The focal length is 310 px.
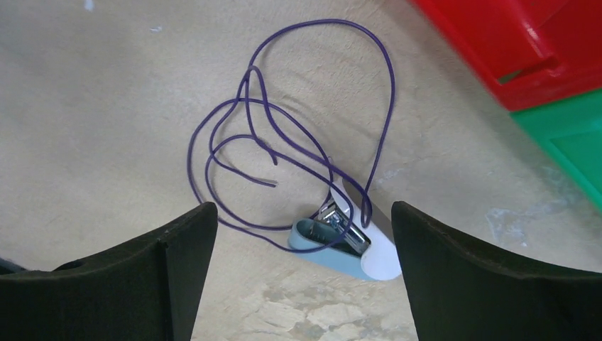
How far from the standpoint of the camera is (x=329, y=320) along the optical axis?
0.243 meters

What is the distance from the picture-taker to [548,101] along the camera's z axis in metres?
0.117

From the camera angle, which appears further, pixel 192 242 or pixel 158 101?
pixel 158 101

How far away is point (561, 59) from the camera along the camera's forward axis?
10.8cm

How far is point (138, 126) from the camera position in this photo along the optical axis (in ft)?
0.619

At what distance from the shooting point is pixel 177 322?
0.335 feet

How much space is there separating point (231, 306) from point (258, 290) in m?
0.032

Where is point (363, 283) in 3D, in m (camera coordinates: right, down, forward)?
(0.041, 0.078, 0.222)

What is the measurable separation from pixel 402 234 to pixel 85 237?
23.5 centimetres

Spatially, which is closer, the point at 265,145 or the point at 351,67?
the point at 351,67

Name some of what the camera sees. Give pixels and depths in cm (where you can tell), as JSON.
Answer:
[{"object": "thin purple wire", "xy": [261, 141]}, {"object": "red plastic bin", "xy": [525, 50], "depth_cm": 11.0}]

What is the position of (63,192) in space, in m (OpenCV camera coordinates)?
(-0.174, 0.012, 0.218)

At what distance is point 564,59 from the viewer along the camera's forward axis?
10.8cm

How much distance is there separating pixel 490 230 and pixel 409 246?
0.100 meters

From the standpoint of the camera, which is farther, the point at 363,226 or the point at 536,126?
the point at 363,226

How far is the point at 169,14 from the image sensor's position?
0.521ft

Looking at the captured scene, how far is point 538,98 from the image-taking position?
11.8cm

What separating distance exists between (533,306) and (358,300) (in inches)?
7.36
